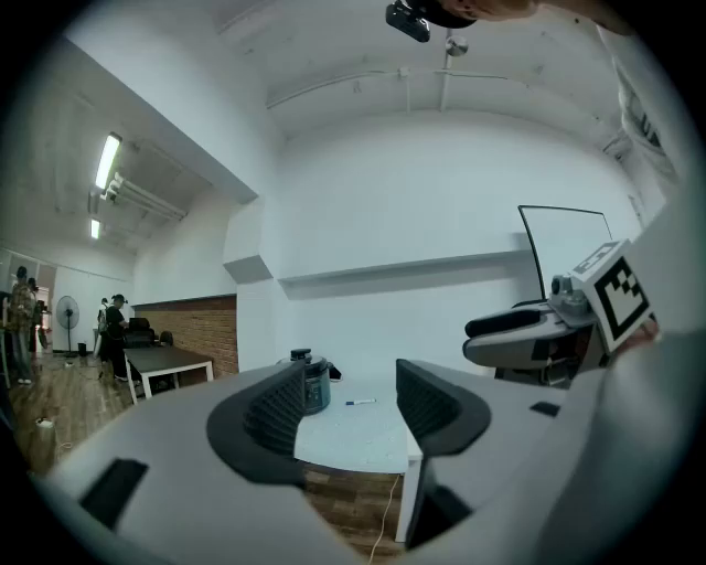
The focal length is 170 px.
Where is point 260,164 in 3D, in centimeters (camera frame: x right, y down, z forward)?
(-75.1, -95.0, 110.1)

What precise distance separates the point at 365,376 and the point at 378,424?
52.3cm

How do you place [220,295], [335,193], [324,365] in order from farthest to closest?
[220,295] → [335,193] → [324,365]

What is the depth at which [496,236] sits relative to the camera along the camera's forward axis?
0.841 meters

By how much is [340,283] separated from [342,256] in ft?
0.736

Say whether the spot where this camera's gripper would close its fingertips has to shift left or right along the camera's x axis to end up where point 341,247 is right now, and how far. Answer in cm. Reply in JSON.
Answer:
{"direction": "left", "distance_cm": 8.0}

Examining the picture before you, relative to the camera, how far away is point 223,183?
0.900 m

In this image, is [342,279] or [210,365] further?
[210,365]

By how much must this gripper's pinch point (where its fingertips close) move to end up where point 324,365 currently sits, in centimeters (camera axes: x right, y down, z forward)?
(-13.3, 33.1, 58.7)

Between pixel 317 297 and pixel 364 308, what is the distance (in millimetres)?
362

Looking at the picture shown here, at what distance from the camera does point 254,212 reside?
3.552ft

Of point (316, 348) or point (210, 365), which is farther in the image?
point (210, 365)

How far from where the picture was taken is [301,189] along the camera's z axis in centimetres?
122.4

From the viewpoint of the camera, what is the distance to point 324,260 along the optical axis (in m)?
1.070

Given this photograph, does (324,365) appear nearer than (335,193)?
Yes

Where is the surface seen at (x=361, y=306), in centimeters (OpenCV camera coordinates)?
(5.9, 17.5, 112.7)

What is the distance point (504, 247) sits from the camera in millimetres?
819

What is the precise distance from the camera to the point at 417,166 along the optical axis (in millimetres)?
1033

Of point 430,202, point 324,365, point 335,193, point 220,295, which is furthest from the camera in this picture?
point 220,295

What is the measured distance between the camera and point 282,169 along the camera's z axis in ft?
4.360

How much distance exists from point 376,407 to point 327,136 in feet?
6.874

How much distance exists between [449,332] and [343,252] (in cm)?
86.3

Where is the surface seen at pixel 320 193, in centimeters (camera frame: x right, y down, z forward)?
(-24.5, -66.5, 117.3)

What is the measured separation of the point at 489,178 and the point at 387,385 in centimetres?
157.5

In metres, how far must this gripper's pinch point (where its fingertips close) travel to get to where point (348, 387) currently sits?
0.962

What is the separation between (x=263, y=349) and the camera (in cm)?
104.5

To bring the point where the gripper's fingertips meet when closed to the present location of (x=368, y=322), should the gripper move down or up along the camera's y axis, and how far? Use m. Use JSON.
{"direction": "down", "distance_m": 0.230}
